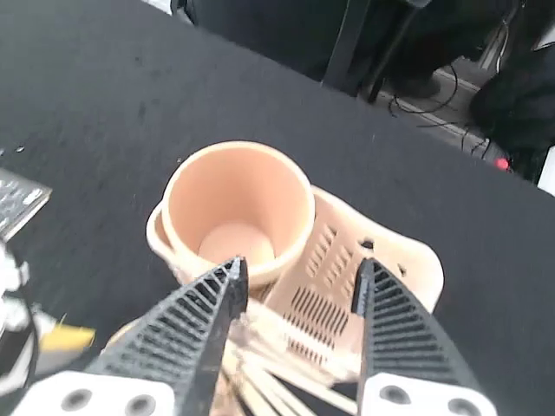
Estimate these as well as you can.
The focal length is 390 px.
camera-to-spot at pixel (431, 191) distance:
39 centimeters.
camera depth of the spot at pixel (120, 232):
36 centimeters.
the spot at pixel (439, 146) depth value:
41 centimeters.
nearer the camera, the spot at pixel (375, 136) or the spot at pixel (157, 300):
The spot at pixel (157, 300).
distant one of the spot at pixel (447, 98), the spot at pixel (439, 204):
The spot at pixel (447, 98).
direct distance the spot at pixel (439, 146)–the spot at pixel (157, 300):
32 centimeters.
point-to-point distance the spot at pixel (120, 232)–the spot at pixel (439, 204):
30 centimeters.
